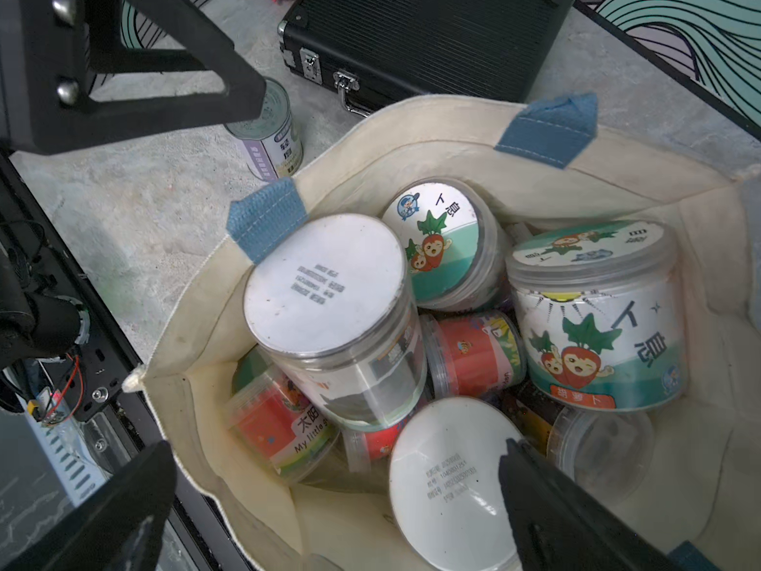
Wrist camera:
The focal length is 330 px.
For it to be horizontally centred in the picture, the seed jars at (599, 330) would have to travel to the left.
The horizontal direction the seed jars at (599, 330) must move in the image to reach the tall white-lidded jar at (325, 285) is left.
